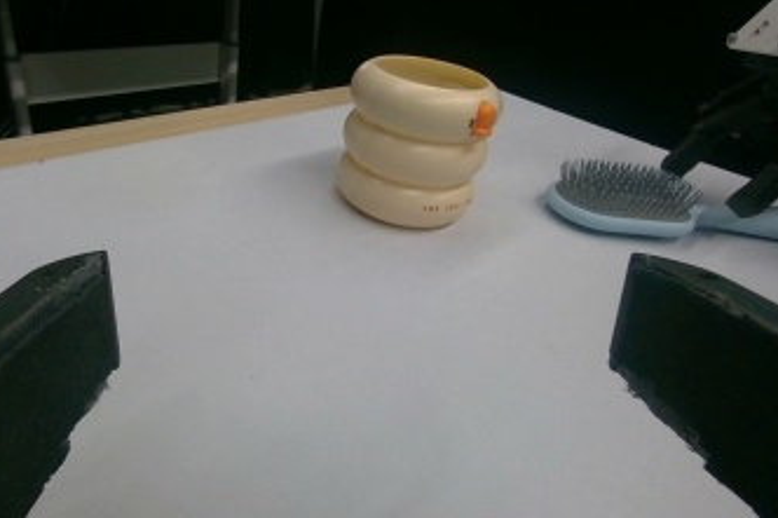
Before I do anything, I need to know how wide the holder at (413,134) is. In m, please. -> 0.10 m
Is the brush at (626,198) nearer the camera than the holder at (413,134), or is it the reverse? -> The holder
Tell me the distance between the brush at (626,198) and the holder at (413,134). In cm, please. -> 21 cm
